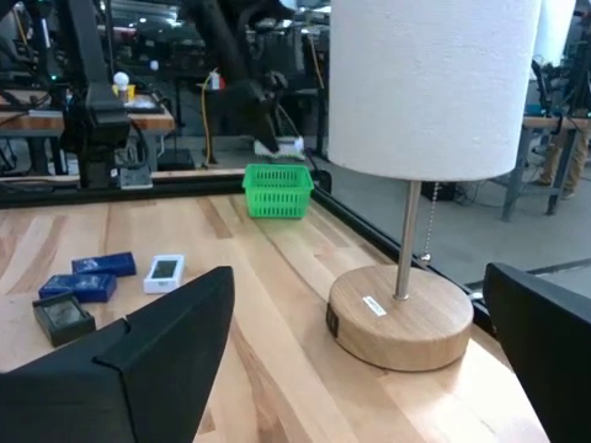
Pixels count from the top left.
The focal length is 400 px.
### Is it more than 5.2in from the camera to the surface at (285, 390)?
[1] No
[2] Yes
[2] Yes

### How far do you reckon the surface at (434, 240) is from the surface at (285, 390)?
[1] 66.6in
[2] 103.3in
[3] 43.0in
[2] 103.3in

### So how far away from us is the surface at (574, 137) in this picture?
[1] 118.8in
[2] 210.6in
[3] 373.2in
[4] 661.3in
[1] 118.8in

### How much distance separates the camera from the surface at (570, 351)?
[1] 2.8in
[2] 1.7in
[1] 2.8in

